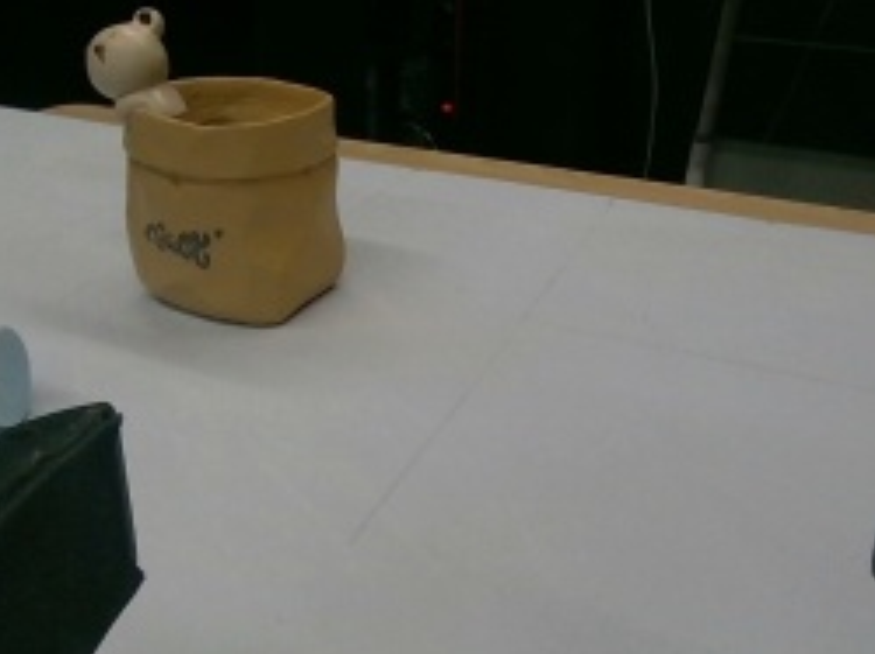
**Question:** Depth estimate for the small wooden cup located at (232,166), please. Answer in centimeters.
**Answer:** Roughly 25.7 centimeters from the viewpoint.

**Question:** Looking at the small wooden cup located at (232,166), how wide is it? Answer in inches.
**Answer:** Probably around 3.0 inches.

